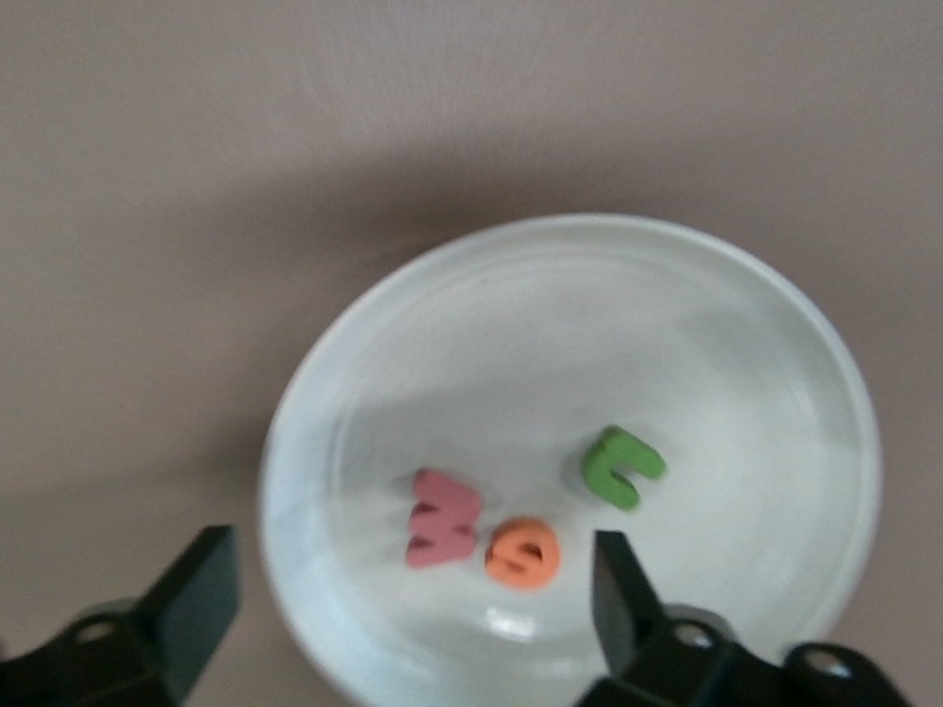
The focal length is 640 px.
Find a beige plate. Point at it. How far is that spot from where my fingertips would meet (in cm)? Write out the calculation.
Where the fingertips would meet: pixel (420, 546), depth ≈ 16.4 cm
Beige plate: pixel (590, 298), depth ≈ 21.0 cm
Ahead = object depth - fingertip depth = 21.0 - 16.4 = 4.6 cm
Right of the fingertips ≈ 5.3 cm
Down from the fingertips ≈ -6.5 cm
Total distance = √(ahead² + right² + down²) = √(4.6² + 5.3² + (-6.5)²) = 9.6 cm
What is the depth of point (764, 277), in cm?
18.7
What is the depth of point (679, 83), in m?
0.20
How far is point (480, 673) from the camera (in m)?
0.24
